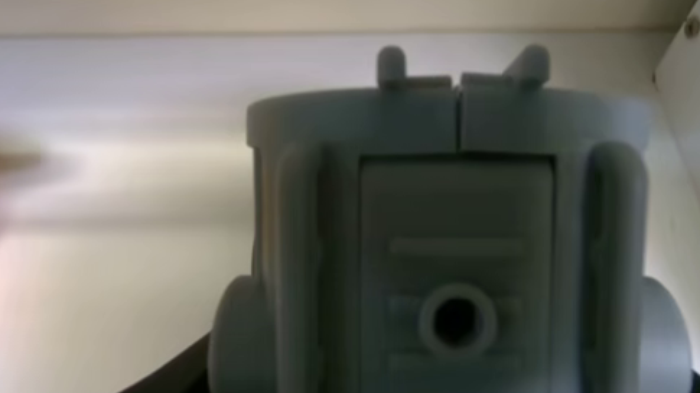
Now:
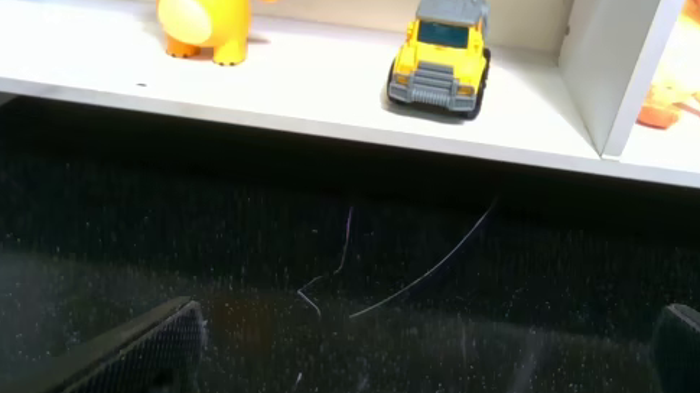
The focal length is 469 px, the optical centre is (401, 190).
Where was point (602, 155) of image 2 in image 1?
out of view
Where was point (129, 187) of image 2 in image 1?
out of view
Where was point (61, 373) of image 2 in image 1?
on the gripper
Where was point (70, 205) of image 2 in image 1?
out of view
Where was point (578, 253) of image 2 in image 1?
out of view
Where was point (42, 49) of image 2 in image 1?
out of view
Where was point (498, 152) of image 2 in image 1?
out of view
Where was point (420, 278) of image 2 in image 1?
out of view
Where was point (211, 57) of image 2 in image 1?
out of view
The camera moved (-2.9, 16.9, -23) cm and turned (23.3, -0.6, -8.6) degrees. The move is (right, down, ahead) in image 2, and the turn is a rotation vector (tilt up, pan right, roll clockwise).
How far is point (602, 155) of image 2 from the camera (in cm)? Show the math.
Match in image 1: out of view, so can't triangulate
Depth ~ 29.8 cm
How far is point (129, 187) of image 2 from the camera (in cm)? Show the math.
Match in image 1: out of view, so can't triangulate
Depth ~ 37.6 cm
